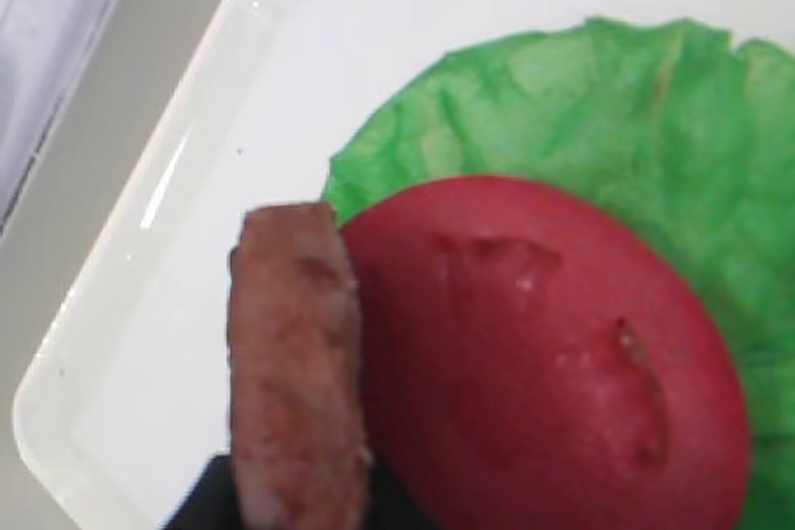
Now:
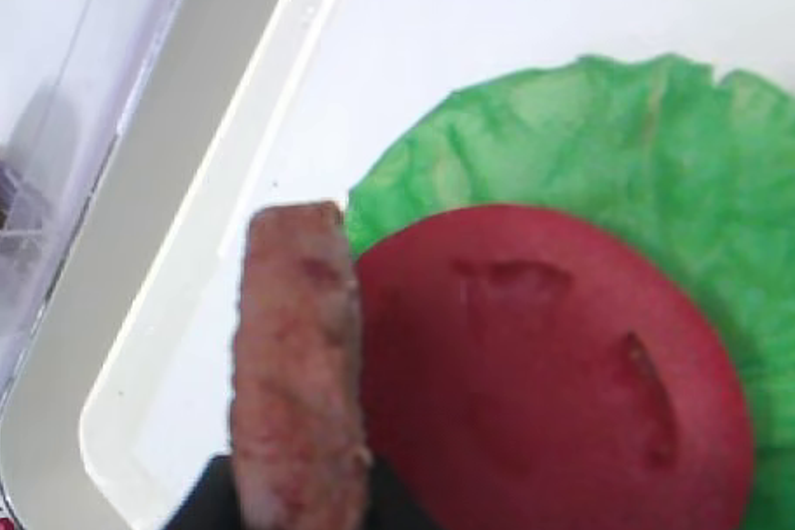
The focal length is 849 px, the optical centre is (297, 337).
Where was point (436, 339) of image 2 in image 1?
[424, 318]
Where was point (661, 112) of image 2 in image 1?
[673, 81]
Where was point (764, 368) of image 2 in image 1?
[772, 353]
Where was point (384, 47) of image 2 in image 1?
[361, 6]
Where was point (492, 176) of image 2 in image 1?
[486, 145]
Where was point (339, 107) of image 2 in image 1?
[310, 69]
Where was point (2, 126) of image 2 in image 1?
out of view
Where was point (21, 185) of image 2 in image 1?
out of view
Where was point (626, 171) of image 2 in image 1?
[633, 143]
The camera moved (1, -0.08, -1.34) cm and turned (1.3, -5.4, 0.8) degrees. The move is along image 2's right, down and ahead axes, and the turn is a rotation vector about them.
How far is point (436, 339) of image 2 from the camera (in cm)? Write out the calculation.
In image 1: (424, 318)
Lens distortion: small
With the camera's turn undone = (424, 318) rotated by (-1.3, 5.4, -0.8) degrees = (507, 335)
Parallax in x = 507 - 436 = 71 px
Pixels from centre = 507 - 297 = 210 px
Depth = (focal length × move right - pixels from centre × move ahead) / parallax = (849 × 1 - 210 × (-1.34)) / 71 = (849 - (-281.4)) / 71 = 1130.4 / 71 = 15.9 cm
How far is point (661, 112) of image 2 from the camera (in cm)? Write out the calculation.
In image 1: (673, 81)
Lens distortion: small
With the camera's turn undone = (673, 81) rotated by (-1.3, 5.4, -0.8) degrees = (766, 84)
Parallax in x = 766 - 661 = 105 px
Pixels from centre = 766 - 297 = 469 px
Depth = (focal length × move right - pixels from centre × move ahead) / parallax = (849 × 1 - 469 × (-1.34)) / 105 = (849 - (-628.46)) / 105 = 1477.46 / 105 = 14.1 cm
